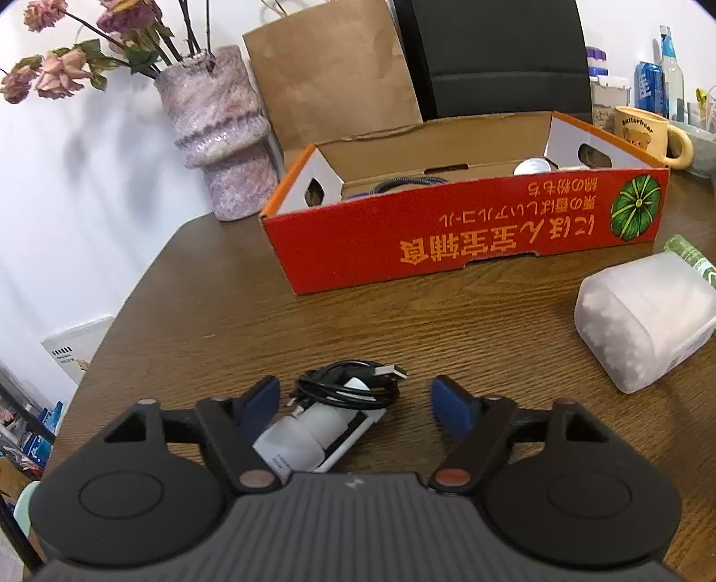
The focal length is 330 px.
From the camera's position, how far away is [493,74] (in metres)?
0.337

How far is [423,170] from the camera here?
16.24 inches

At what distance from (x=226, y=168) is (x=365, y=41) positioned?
257 mm

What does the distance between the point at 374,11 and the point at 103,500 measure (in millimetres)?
517

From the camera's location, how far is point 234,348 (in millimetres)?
236

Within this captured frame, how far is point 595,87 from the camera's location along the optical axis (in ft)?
1.084

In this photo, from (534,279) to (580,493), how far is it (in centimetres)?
19.6

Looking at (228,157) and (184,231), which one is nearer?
(228,157)

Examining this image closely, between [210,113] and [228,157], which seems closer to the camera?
[210,113]

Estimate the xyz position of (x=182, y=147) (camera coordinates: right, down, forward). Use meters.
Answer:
(-0.235, -0.204, 0.375)

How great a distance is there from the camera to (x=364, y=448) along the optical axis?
0.153 m

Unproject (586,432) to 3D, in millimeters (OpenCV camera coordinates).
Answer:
(65, 37, 72)

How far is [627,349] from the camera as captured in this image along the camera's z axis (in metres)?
0.121

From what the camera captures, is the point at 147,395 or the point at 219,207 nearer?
the point at 147,395

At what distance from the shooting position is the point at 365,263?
0.785 ft

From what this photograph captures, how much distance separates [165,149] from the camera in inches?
18.55

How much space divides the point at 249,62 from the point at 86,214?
0.461 meters

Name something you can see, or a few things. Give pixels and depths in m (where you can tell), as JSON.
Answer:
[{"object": "white charger", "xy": [313, 437], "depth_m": 0.140}, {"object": "coiled black cable", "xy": [354, 385]}, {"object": "open red cardboard box", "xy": [466, 237], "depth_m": 0.222}]
